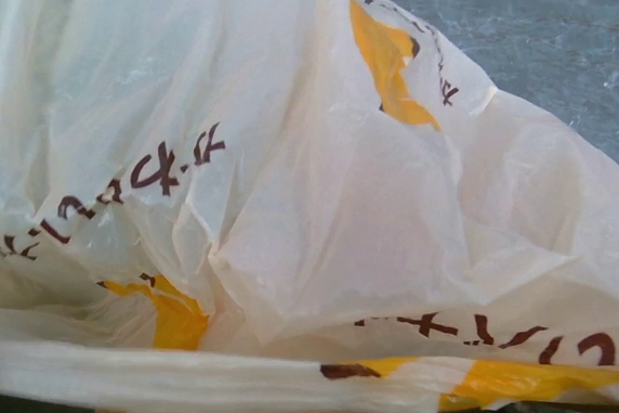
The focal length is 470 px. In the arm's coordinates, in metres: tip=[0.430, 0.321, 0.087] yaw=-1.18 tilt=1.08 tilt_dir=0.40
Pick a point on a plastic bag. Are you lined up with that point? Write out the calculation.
Plastic bag: at (237, 173)
Where the gripper would land if it went straight down: (236, 311)
Offset right in the image ≈ 0.002 m
Offset up in the image ≈ 0.018 m
Image right, in the arm's axes = (cos(yaw), sin(yaw)) = (cos(-1.18), sin(-1.18)) = (0.381, -0.925)
Image up, in the arm's axes = (-sin(yaw), cos(yaw)) = (0.925, 0.381)
Move = offset right × image right + offset up × image up = 0.002 × (0.381, -0.925) + 0.018 × (0.925, 0.381) = (0.017, 0.005) m
New position = tip + move = (0.430, 0.321) + (0.017, 0.005) = (0.447, 0.326) m
Length of the move = √(0.017² + 0.005²) = 0.018 m
Lined up (within 0.02 m)? 0.018 < 0.02, so yes
